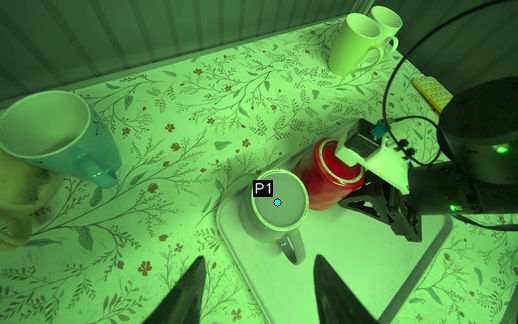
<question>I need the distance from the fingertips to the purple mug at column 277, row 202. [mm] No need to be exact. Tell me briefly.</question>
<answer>Roughly 131 mm.</answer>
